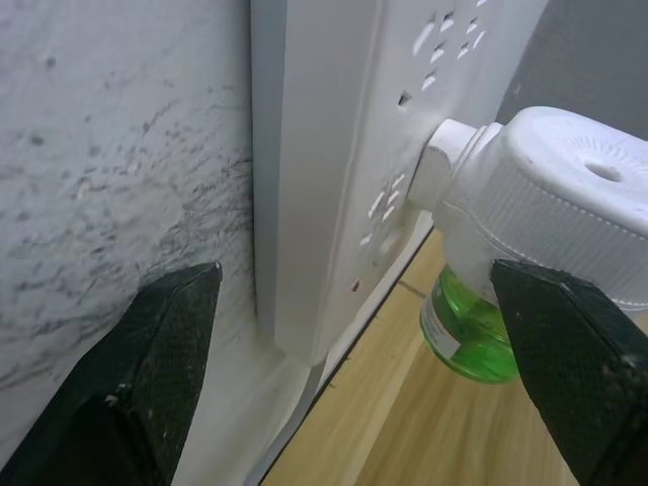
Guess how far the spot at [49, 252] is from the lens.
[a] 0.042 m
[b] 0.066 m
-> [b] 0.066 m
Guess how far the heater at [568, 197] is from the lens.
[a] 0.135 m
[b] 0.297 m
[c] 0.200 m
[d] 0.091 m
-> [d] 0.091 m
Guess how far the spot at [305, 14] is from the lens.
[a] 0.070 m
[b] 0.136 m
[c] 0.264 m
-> [a] 0.070 m
